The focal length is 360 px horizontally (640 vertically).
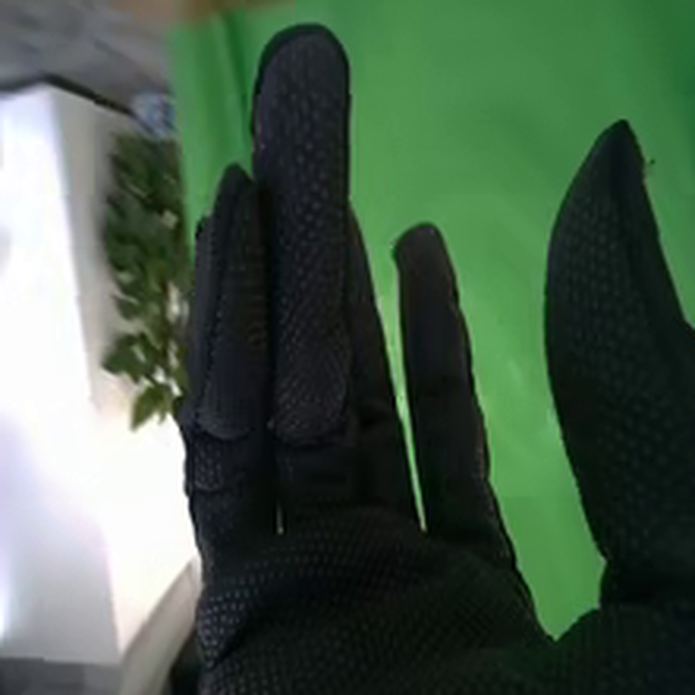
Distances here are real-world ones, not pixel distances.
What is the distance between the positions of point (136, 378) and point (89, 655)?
1.197 metres

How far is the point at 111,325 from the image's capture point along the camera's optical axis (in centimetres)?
260.1

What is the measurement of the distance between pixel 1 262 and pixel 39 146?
0.537 meters

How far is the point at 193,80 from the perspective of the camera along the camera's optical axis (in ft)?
3.928

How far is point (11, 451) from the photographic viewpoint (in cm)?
253.0

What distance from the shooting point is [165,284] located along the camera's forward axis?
8.900 feet

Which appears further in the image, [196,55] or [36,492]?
[36,492]

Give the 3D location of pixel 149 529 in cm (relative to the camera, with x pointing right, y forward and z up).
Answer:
(-164.6, 294.5, -85.3)

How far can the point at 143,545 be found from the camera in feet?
9.460

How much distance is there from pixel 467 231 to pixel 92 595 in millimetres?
2954

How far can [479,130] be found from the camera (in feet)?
3.373

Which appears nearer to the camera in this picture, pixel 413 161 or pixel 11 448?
pixel 413 161

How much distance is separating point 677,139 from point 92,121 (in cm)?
312.9

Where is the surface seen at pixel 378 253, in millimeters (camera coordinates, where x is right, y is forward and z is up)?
(100, 1128, 168)

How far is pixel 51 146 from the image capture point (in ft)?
7.516

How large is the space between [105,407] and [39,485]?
0.555 metres

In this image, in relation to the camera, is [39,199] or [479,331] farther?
[39,199]

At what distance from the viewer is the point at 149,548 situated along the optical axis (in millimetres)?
2948

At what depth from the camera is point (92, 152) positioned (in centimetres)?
246.9

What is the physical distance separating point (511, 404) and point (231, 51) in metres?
1.129

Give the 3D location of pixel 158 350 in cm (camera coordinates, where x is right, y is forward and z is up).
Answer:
(-147.0, 276.2, -1.4)
